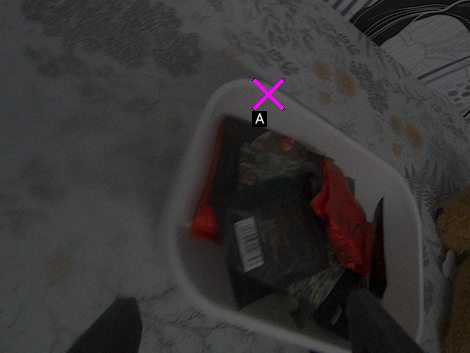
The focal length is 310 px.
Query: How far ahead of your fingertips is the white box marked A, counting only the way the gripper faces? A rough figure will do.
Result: 184 mm
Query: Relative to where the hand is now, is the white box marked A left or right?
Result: Right
